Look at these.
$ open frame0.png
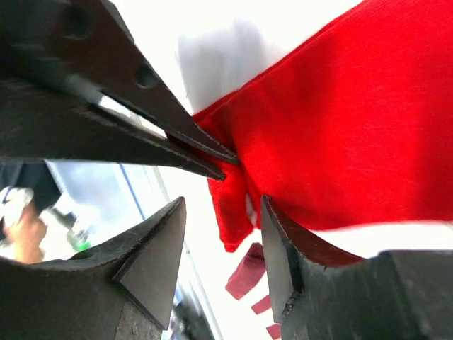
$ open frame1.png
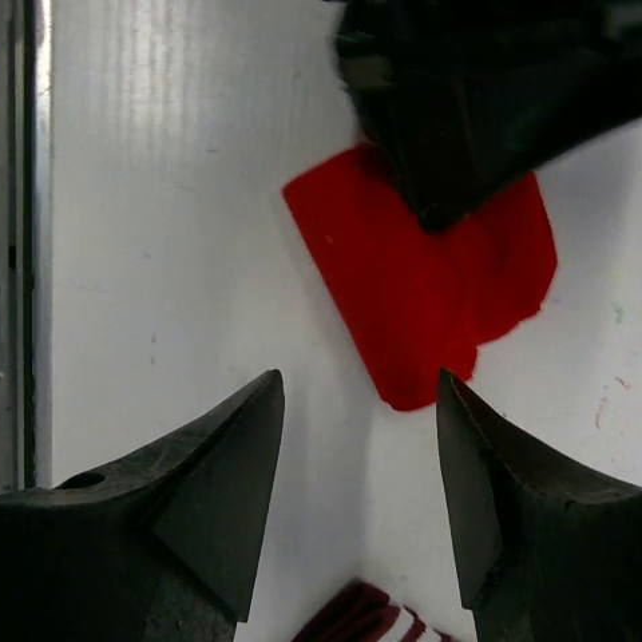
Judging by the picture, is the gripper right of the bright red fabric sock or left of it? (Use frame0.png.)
left

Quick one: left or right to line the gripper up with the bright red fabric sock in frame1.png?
right

